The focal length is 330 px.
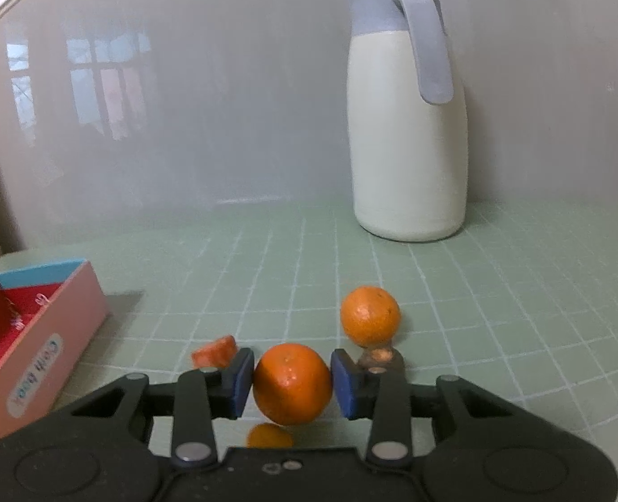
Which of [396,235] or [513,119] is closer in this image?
[396,235]

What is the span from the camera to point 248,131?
16.11 inches

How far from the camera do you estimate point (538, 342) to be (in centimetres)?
18.2

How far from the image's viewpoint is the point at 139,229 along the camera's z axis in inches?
18.10

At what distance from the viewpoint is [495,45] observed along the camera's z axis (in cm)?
32.1

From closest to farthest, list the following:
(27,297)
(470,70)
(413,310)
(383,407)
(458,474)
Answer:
(458,474)
(383,407)
(413,310)
(27,297)
(470,70)

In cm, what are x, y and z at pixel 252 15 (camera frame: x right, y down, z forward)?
(-6.6, -29.9, 34.1)

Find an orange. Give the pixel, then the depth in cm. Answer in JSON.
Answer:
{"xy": [293, 382], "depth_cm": 11.3}

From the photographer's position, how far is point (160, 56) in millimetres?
368

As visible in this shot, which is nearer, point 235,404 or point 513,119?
point 235,404

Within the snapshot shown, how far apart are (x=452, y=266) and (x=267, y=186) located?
263 mm

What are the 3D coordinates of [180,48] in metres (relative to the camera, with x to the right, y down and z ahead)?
(-0.166, -0.276, 0.363)

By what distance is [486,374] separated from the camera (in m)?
0.17

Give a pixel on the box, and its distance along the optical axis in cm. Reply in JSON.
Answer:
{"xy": [54, 331], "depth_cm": 18.5}

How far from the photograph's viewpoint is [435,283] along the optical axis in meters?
0.26

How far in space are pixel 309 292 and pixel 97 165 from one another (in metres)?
0.42

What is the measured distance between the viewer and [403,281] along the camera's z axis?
0.27 meters

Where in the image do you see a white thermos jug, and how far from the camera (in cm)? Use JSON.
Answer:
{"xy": [408, 120], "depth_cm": 26.8}

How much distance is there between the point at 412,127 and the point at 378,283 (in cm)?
14.0

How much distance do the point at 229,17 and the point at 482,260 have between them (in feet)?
1.34
